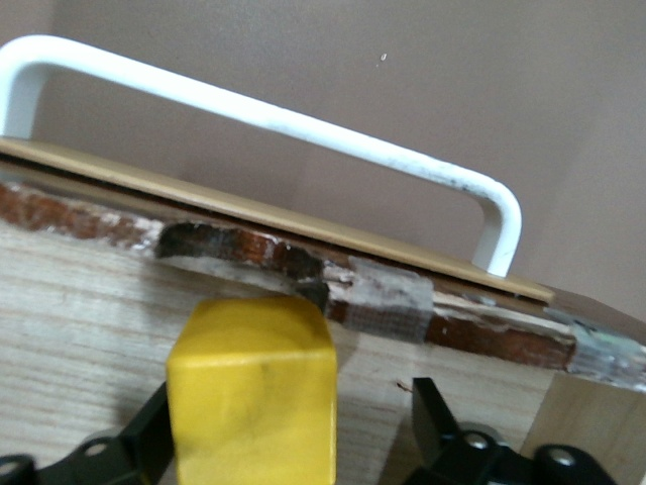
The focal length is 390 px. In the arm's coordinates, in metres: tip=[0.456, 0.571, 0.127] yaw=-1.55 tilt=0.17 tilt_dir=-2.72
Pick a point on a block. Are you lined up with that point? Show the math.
Block: pixel (252, 393)
Going straight down, the gripper lands at: (299, 386)
Error right in the picture: about -0.013 m
Error up in the picture: about 0.030 m
Picture right, in the arm's axes = (cos(yaw), sin(yaw)) = (cos(-1.55), sin(-1.55)) = (0.021, -1.000)
Picture up, in the arm's axes = (-sin(yaw), cos(yaw)) = (1.000, 0.021)
Move = error right * picture right + error up * picture up = -0.013 * (0.021, -1.000) + 0.030 * (1.000, 0.021) = (0.030, 0.014) m
Goal = tip + move = (0.456, 0.571) + (0.030, 0.014) = (0.486, 0.585) m
Distance to move = sqrt(0.030^2 + 0.014^2) = 0.033 m
Lined up (within 0.02 m)? 0.033 >= 0.02, so no
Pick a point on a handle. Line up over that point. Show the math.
Handle: pixel (262, 116)
Going straight down, the gripper lands at: (299, 386)
Error right in the picture: about -0.009 m
Error up in the picture: about 0.107 m
Picture right, in the arm's axes = (cos(yaw), sin(yaw)) = (cos(-1.55), sin(-1.55)) = (0.021, -1.000)
Picture up, in the arm's axes = (-sin(yaw), cos(yaw)) = (1.000, 0.021)
Move = error right * picture right + error up * picture up = -0.009 * (0.021, -1.000) + 0.107 * (1.000, 0.021) = (0.107, 0.011) m
Goal = tip + move = (0.456, 0.571) + (0.107, 0.011) = (0.563, 0.582) m
Distance to move = sqrt(0.107^2 + 0.011^2) = 0.108 m
Already lined up (within 0.02 m)? 0.108 >= 0.02, so no
